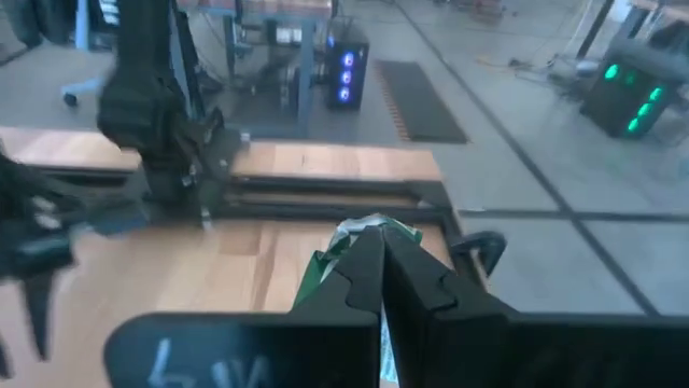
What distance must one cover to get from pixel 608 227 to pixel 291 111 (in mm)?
1869

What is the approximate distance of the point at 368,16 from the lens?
456.8 centimetres

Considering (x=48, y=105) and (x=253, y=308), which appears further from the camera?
(x=48, y=105)

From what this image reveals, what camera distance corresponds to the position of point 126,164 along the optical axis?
517mm

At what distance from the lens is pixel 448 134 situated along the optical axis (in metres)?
2.387

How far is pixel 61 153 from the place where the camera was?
52.2 cm

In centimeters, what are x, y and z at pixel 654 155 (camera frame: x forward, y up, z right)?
(249.4, 26.8, 224.3)

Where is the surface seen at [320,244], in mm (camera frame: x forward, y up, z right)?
(444, -65, -30)

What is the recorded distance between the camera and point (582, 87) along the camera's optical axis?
326.9 centimetres

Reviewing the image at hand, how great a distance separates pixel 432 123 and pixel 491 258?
2.150 m

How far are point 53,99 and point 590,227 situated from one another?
316.2cm

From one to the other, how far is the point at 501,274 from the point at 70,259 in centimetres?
157.5

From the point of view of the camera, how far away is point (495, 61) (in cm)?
369.1

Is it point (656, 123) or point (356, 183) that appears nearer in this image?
point (356, 183)

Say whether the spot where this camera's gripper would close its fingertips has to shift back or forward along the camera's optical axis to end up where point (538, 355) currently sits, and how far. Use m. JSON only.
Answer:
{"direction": "back", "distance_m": 0.075}

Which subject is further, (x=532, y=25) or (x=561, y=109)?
(x=532, y=25)

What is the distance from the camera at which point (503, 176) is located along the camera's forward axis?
209.8 cm

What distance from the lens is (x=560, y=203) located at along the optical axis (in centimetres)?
195.1

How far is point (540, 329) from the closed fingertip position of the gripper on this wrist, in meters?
0.076

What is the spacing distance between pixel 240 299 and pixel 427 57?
12.333 feet

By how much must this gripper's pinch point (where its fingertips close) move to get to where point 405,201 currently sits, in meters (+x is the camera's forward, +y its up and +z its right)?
(0.396, 0.007, 0.078)

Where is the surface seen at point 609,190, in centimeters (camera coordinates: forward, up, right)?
(210.8, 1.6, 162.5)

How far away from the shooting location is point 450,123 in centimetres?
251.5

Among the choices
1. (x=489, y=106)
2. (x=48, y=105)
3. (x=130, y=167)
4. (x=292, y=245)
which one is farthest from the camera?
(x=489, y=106)

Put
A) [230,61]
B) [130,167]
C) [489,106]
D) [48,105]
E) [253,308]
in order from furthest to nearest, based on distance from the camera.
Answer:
[489,106] > [230,61] > [48,105] > [130,167] > [253,308]

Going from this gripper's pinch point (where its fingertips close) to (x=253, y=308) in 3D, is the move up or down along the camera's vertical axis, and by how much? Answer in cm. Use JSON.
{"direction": "down", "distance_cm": 10.4}

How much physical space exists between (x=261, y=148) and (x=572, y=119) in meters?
3.083
